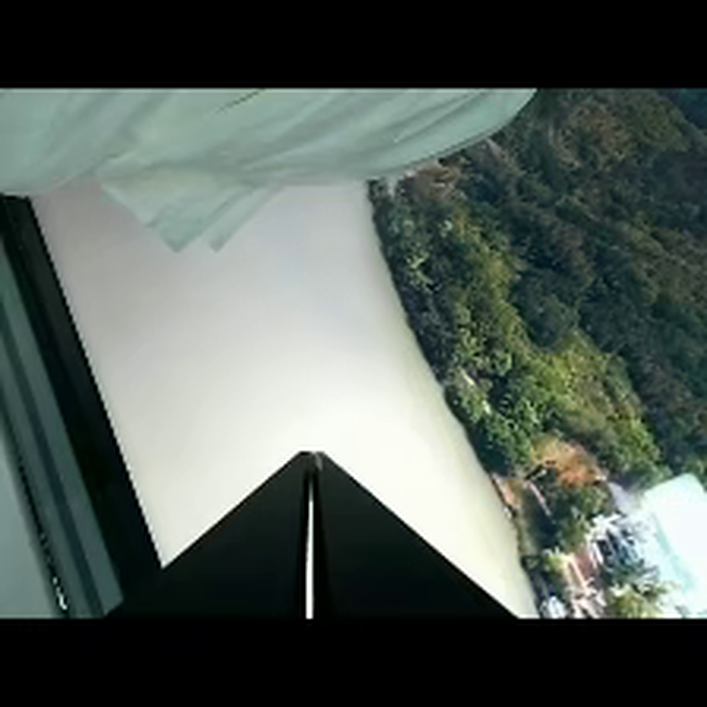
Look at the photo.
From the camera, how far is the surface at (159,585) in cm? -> Approximately 14.9 cm.
